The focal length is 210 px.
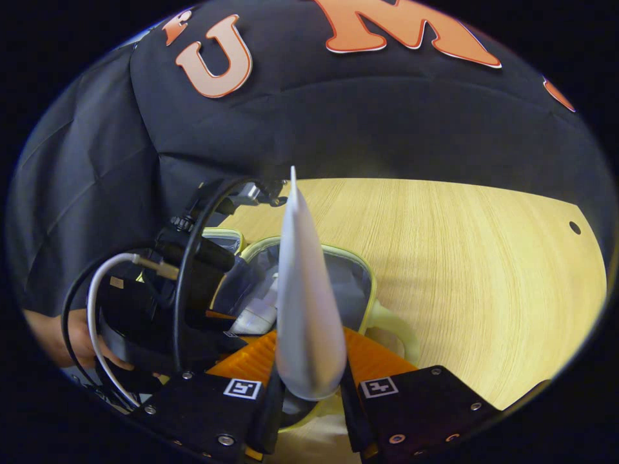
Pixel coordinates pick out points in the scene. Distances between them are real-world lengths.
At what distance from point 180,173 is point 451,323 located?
0.962 metres

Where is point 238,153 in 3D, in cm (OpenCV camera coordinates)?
(-22.7, -28.9, 60.6)

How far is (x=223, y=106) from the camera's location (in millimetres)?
469

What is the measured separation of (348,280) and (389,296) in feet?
0.236

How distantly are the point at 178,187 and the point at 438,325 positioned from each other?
953mm

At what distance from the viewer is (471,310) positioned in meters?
0.213

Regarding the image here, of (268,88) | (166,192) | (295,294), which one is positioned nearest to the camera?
(295,294)

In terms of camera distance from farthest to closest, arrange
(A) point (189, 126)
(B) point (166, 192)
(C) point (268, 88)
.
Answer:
(B) point (166, 192)
(A) point (189, 126)
(C) point (268, 88)

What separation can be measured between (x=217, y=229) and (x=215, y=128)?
0.404 meters

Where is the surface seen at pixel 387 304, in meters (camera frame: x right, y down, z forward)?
(0.113, 0.119, 0.272)

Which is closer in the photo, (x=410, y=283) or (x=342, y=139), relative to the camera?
(x=410, y=283)

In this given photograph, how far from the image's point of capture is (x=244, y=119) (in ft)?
1.619

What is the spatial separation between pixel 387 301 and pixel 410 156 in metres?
0.380

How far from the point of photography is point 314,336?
0.299ft

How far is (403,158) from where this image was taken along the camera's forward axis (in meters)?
0.443

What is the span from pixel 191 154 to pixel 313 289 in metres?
0.791

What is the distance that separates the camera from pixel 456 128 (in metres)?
0.314

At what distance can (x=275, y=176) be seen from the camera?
650mm

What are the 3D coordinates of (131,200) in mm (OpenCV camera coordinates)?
(-724, -154, 612)

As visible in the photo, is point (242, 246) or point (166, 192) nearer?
point (242, 246)

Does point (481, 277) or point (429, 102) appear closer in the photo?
point (481, 277)

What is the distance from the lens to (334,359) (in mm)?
85

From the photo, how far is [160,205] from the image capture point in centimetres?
74.6
